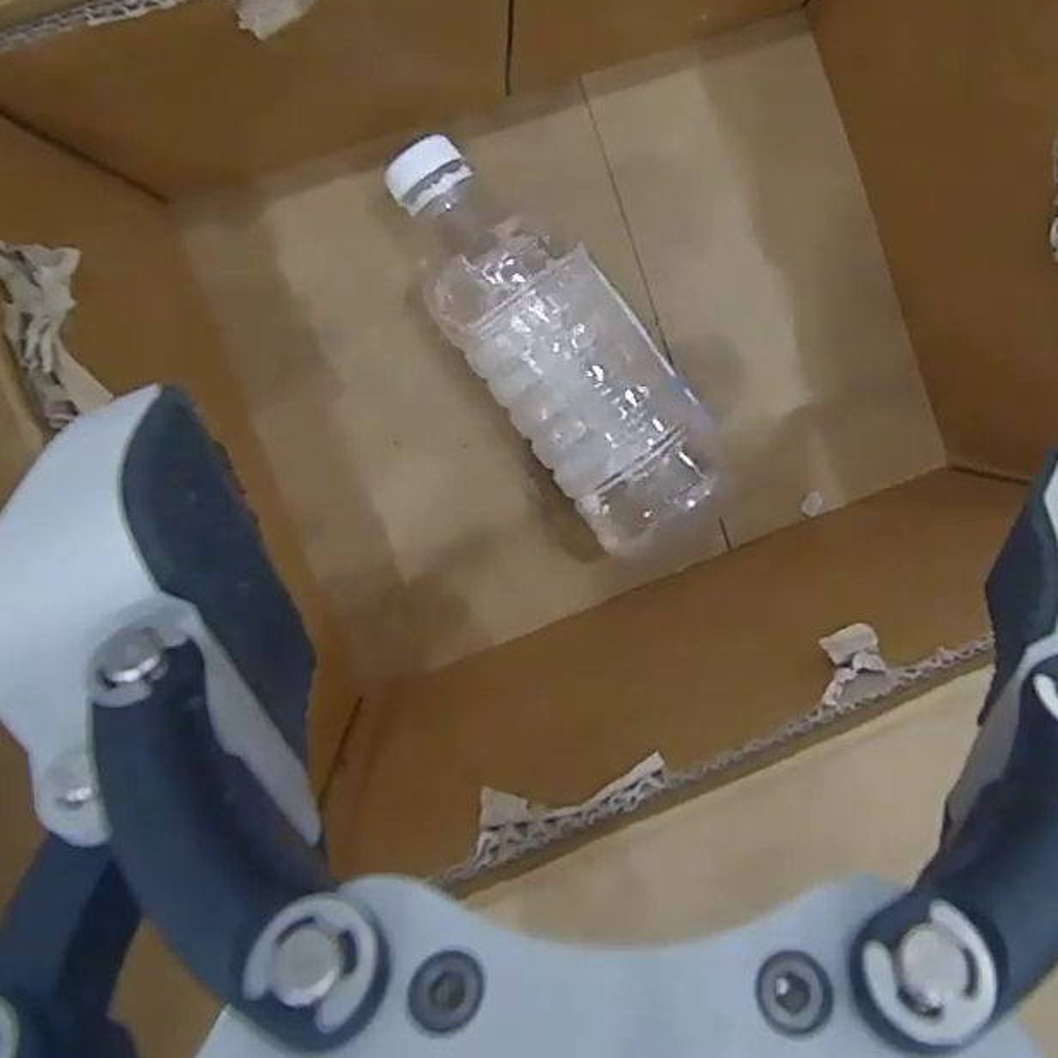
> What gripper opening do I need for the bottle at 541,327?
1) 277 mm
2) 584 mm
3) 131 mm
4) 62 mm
4
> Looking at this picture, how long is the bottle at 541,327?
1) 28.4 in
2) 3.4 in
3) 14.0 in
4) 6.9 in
4
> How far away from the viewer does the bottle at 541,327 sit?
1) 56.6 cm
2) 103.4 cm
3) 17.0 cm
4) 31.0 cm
4
